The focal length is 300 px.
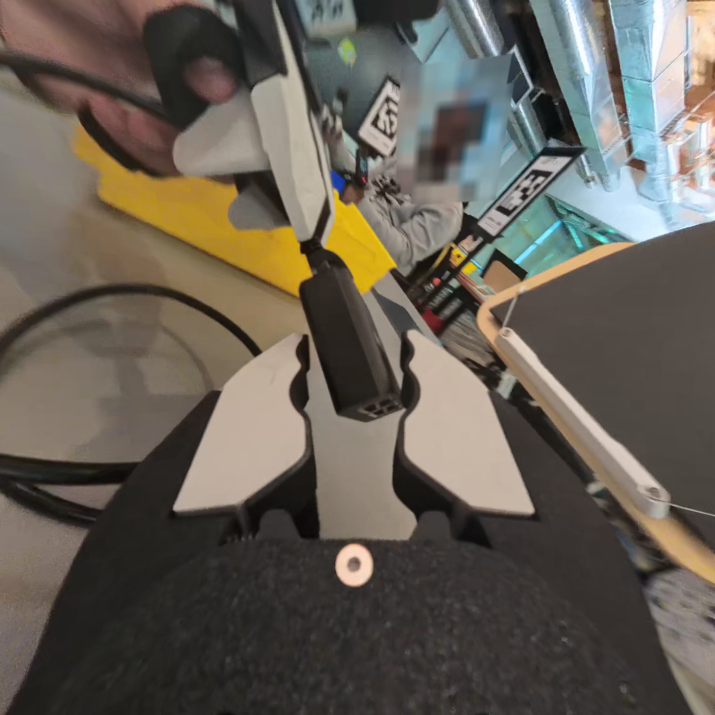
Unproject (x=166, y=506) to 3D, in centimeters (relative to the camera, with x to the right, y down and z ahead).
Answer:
(-3.9, 3.0, 6.1)

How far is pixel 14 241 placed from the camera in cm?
18.7

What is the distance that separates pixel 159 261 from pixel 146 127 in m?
0.137

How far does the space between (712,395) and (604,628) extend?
0.361 metres

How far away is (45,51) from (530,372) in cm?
40.8

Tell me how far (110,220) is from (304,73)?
21.1cm

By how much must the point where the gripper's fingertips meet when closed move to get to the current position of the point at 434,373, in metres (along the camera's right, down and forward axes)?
(0.027, 0.015, -0.043)

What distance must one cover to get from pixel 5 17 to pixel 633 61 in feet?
14.285

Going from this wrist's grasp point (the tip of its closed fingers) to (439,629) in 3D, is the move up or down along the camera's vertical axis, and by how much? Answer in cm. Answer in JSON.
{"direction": "down", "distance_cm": 4.8}

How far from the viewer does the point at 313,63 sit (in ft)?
9.420

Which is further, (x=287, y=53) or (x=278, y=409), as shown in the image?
(x=287, y=53)

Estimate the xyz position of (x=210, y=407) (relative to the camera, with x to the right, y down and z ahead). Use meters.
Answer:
(-0.042, 0.014, 0.086)

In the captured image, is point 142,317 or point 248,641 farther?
point 142,317

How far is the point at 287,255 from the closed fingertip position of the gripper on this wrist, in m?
0.225

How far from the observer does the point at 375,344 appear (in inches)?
4.06

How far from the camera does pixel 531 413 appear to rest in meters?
1.399

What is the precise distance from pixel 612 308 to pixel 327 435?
354mm

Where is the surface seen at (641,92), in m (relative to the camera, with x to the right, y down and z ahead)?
(2.676, -2.497, 2.824)

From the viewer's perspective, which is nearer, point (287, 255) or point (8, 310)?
point (8, 310)

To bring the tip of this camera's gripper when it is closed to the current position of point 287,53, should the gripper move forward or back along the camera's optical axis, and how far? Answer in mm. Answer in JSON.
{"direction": "back", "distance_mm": 24}

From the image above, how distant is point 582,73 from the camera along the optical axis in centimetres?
305.4

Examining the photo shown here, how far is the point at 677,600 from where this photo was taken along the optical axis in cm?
146.8

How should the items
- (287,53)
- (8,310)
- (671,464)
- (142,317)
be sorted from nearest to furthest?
(287,53), (8,310), (142,317), (671,464)

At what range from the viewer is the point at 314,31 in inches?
6.99

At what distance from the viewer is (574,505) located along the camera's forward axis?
2.45 inches

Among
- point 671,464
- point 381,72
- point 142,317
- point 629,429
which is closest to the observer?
point 142,317

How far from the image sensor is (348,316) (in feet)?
0.337
